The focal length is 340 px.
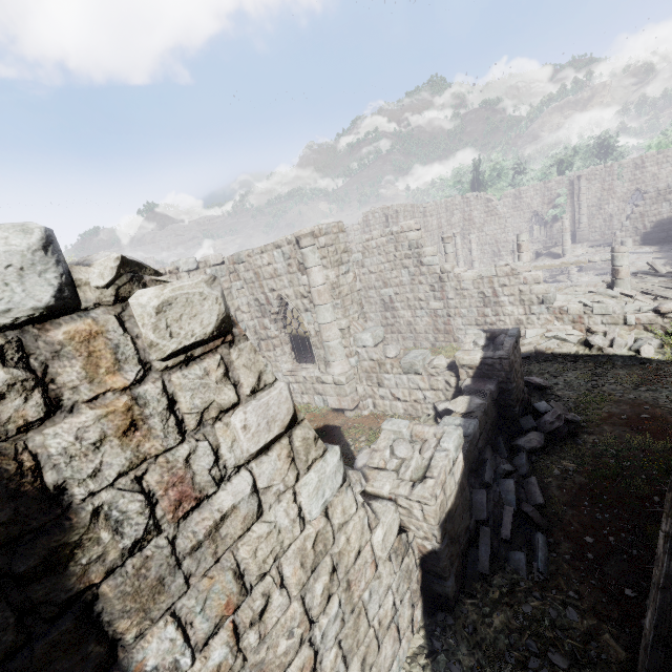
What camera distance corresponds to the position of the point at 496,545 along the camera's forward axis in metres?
5.71

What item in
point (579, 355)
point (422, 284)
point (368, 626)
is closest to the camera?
point (368, 626)

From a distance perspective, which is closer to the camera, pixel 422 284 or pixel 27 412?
pixel 27 412

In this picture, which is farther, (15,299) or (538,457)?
(538,457)

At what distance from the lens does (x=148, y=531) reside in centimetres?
204

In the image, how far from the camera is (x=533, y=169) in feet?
123

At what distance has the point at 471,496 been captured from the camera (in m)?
6.48

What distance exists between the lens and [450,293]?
15312 millimetres

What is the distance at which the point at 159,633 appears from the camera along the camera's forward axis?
81.8 inches

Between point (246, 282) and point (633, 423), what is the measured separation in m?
12.6

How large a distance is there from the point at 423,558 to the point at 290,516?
313 cm

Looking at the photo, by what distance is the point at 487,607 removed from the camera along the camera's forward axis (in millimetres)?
4965

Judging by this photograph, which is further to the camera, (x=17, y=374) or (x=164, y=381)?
(x=164, y=381)

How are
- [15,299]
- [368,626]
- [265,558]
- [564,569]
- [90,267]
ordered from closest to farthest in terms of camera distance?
[15,299], [90,267], [265,558], [368,626], [564,569]

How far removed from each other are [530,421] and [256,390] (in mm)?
7962

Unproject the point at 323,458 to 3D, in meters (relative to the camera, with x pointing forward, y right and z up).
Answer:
(3.34, -0.12, -1.22)

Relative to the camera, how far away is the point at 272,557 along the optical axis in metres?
2.81

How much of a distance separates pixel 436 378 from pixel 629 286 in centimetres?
1005

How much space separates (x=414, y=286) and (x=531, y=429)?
9.46m

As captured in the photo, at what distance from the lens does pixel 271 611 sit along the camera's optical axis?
279cm

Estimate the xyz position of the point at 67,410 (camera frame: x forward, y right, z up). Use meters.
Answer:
(1.74, -1.39, -0.38)

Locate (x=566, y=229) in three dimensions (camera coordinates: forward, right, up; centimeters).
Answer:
(2544, 1745, 807)

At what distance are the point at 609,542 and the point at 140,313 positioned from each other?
24.3 feet
